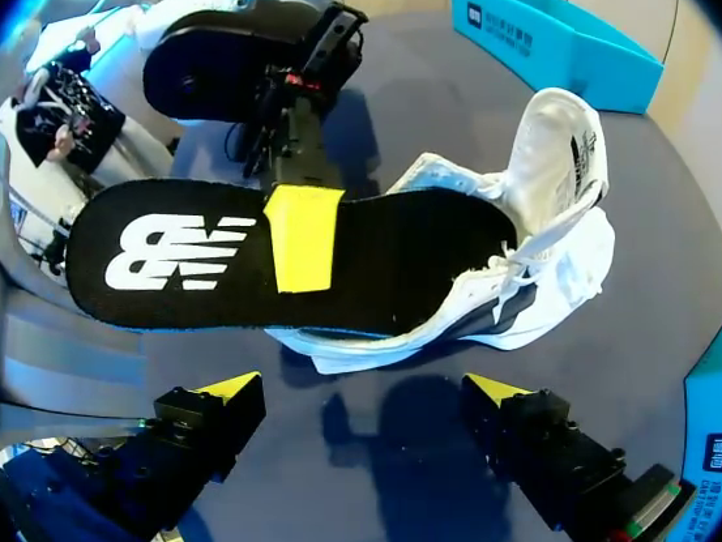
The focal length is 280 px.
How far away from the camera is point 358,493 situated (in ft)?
0.571

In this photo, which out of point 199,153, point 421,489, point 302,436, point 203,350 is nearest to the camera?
point 421,489

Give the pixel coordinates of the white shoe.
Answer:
(555,167)

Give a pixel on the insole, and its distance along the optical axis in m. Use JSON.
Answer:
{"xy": [384, 251], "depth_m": 0.126}

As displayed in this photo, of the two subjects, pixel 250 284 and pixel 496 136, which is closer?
pixel 250 284

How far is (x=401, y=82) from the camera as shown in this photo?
35.1cm

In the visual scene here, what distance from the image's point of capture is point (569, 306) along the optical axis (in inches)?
6.18

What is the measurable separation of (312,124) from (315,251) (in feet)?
0.180

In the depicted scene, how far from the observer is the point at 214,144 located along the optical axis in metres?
0.389

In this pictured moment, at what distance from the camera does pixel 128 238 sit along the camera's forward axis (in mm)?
73

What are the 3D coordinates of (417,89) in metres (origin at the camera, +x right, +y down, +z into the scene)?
(0.082, -0.269, 0.337)

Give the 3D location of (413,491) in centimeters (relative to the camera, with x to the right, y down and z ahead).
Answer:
(4.2, 17.9, 16.7)

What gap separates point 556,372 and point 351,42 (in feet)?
0.872

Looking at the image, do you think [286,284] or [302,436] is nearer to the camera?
[286,284]

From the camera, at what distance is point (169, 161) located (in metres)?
1.388

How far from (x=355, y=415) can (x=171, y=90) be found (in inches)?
10.01

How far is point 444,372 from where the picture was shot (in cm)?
20.1

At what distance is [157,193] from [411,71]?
17.35 inches

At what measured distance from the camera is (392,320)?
0.404ft
